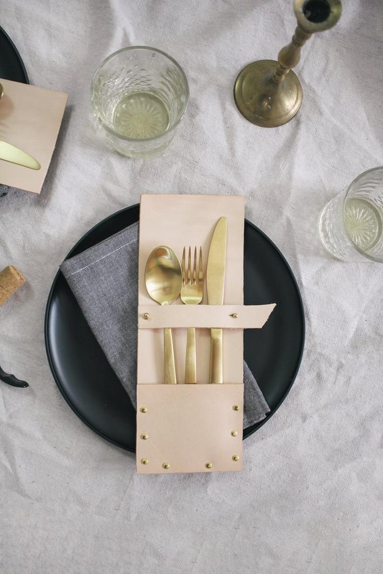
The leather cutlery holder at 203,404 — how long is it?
Around 278 millimetres, longest side.
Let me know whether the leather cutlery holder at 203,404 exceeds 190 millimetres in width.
nope
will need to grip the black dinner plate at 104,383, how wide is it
It's about 270 millimetres across.
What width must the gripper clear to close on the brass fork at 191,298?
Somewhere near 20 millimetres.
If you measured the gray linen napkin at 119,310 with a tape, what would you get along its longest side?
249 millimetres end to end.
